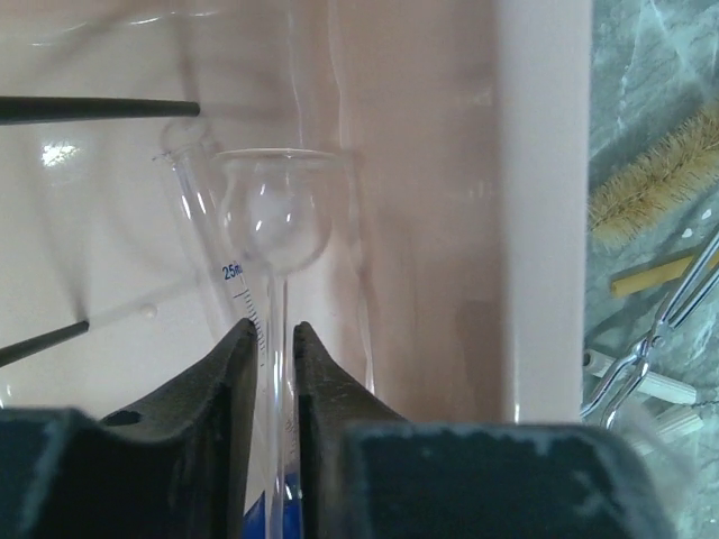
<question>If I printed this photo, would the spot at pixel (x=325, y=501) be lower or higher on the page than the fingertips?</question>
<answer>lower</answer>
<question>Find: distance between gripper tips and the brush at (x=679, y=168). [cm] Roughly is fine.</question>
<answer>19</answer>
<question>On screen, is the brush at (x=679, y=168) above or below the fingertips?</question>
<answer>above</answer>
